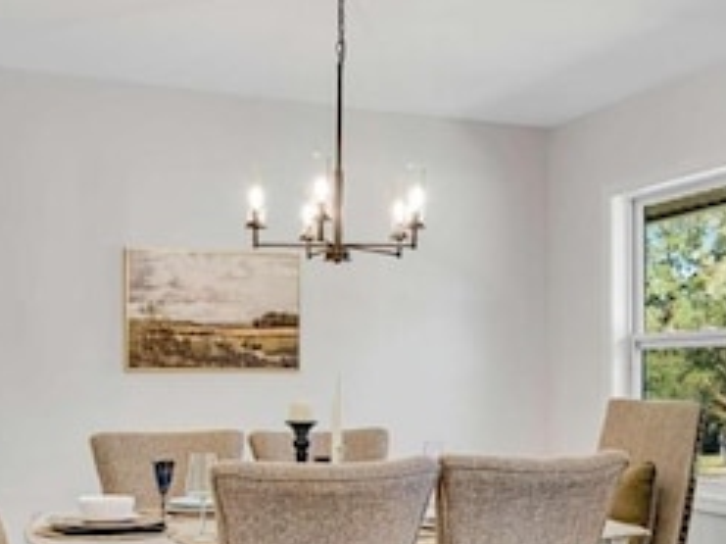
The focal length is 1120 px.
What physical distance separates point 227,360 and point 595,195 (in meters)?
1.86

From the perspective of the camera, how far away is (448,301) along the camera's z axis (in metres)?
5.34

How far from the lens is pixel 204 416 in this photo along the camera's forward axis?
4.77m

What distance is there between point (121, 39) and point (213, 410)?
158 cm

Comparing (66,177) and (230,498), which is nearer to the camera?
(230,498)

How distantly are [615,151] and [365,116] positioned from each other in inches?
45.4

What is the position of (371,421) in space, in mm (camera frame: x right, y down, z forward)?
(41, 693, 5097)

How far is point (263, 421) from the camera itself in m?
4.90

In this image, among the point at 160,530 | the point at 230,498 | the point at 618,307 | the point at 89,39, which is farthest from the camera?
the point at 618,307

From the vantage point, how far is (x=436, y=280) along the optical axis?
210 inches

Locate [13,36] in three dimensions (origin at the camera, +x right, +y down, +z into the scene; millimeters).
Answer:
(-1277, -851, 4193)

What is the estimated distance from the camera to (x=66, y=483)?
4.56 meters

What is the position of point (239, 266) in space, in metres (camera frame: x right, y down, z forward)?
(-0.54, -0.02, 4.90)

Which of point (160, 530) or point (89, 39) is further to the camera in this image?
point (89, 39)

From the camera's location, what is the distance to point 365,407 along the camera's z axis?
5118mm

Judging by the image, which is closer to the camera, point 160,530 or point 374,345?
point 160,530

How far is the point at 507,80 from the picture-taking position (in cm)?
477

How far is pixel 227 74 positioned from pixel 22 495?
1903mm

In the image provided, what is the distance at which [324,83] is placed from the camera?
4.82m

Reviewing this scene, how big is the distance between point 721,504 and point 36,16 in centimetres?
309

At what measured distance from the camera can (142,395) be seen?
15.4ft

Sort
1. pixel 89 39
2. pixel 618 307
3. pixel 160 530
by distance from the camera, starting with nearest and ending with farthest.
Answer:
pixel 160 530 → pixel 89 39 → pixel 618 307

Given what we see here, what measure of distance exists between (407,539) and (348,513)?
0.20 m
